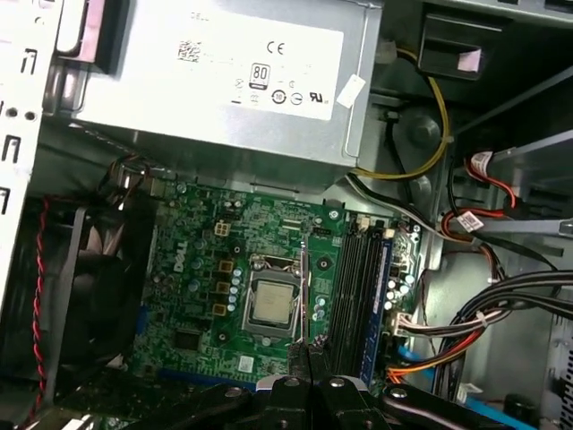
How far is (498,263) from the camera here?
0.275m

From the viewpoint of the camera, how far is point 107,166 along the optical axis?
227mm

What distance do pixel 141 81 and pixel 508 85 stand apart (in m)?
0.240

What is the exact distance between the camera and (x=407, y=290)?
297 millimetres

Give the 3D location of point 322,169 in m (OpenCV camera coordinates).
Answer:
(0.019, -0.025, 0.183)

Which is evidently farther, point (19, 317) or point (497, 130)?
point (497, 130)

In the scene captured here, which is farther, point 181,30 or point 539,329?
point 539,329

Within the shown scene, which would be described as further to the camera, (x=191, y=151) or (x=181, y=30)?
(x=191, y=151)

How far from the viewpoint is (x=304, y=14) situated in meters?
0.164

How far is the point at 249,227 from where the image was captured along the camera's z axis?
303 mm

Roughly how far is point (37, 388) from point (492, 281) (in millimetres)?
290

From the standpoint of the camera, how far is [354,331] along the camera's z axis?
0.973 feet

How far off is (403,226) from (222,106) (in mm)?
197

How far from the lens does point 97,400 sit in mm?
240

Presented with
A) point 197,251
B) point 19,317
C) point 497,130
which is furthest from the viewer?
point 197,251

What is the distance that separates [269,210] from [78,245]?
16.7 centimetres

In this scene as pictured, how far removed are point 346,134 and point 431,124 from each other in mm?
191

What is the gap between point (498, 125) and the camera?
9.87 inches

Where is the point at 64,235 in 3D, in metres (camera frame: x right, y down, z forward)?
(-0.102, 0.007, 0.162)

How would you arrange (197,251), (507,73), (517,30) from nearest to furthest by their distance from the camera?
(517,30), (507,73), (197,251)

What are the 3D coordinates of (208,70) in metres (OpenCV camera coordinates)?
(-0.036, -0.069, 0.163)

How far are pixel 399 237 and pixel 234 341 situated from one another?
0.167 m

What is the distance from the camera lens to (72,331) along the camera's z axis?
17.3 cm
